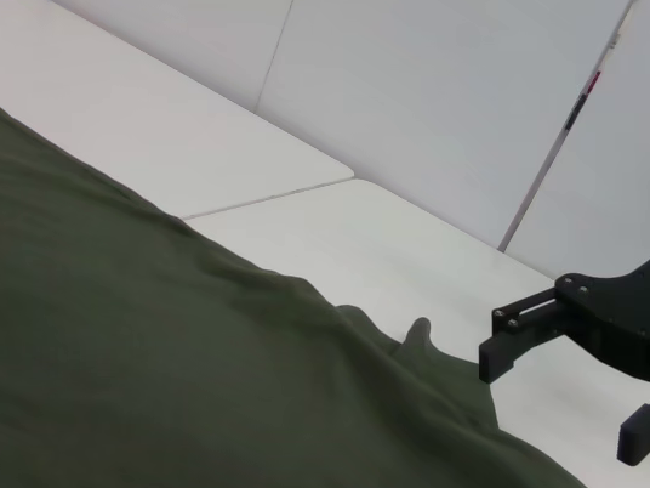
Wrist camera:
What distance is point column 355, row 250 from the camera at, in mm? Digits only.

717

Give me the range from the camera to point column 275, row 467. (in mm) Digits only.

391

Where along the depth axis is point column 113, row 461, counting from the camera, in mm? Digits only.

352

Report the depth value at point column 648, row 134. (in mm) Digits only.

797

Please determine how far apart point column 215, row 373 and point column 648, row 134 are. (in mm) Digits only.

577

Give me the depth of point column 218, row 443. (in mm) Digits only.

391

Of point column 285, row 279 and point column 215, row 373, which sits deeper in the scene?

point column 285, row 279

